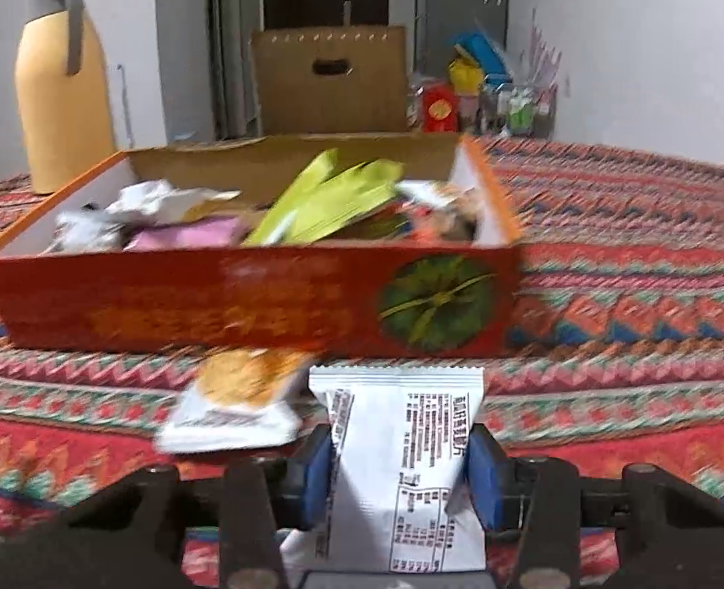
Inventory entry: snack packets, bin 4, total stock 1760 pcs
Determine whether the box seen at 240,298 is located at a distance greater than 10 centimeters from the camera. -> Yes
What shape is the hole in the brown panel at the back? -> A rounded oblong
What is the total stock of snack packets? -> 1760 pcs
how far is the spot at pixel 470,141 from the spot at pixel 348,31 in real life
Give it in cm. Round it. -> 93 centimeters
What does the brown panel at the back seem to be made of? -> Cardboard
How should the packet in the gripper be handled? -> Hold it gently so the wrapper doesn't burst and whatever is inside isn't crushed.
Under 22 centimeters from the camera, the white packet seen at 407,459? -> Yes
